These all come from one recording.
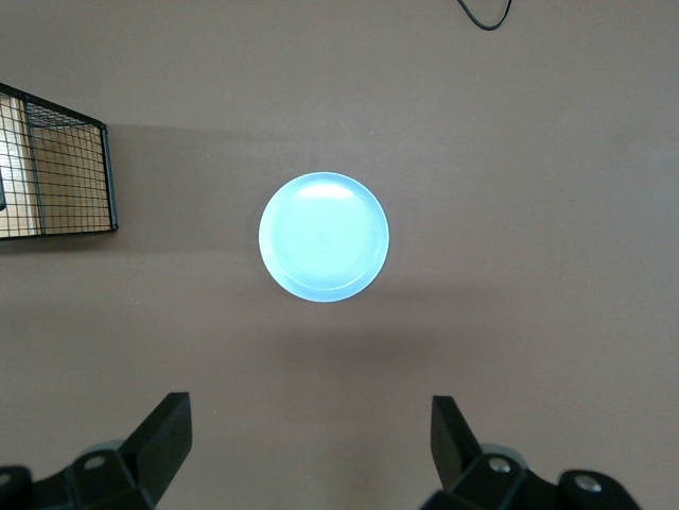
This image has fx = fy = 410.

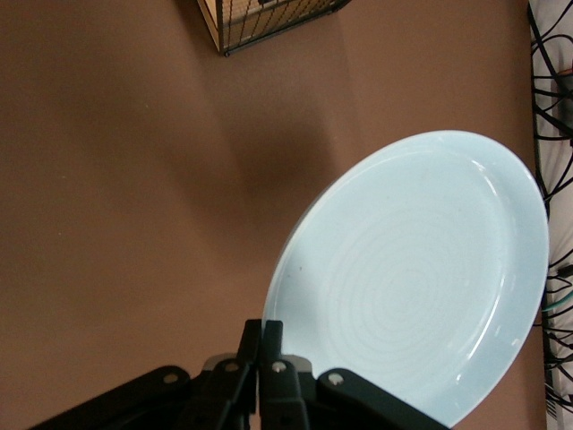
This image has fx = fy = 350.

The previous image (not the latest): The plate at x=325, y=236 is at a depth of 59.7 cm.
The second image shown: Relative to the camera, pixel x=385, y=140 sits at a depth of 48.7 cm.
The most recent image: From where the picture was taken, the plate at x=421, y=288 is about 19.4 cm away.
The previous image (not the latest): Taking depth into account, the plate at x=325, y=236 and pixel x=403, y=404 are 28.5 cm apart.
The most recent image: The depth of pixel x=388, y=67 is 45.7 cm.
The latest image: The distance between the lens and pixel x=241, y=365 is 11.8 cm.
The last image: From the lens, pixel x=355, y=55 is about 44.5 cm away.
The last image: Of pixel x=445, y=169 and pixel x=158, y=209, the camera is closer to pixel x=445, y=169.
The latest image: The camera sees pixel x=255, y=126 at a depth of 45.3 cm.
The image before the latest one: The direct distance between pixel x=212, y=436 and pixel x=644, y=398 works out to 67.1 cm.
